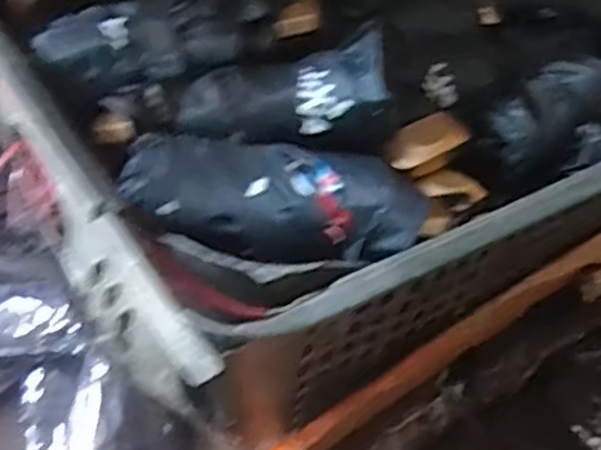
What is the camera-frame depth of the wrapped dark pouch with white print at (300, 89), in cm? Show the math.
Edge pixels: (173, 124), (384, 65)
Actual size parallel to the image plane ≈ 11.8 cm
Size in pixels = sqrt((384 - 173)^2 + (124 - 65)^2) = 219 px
Focal length ≈ 740 px
Distance from the camera = focal length * actual size / size in pixels = 740 * 11.8 / 219 = 39.9 cm
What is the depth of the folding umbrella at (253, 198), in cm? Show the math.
Edge pixels: (116, 187), (429, 212)
Actual size parallel to the image plane ≈ 16.5 cm
Size in pixels = sqrt((429 - 116)^2 + (212 - 187)^2) = 314 px
Distance from the camera = focal length * actual size / size in pixels = 740 * 16.5 / 314 = 38.9 cm
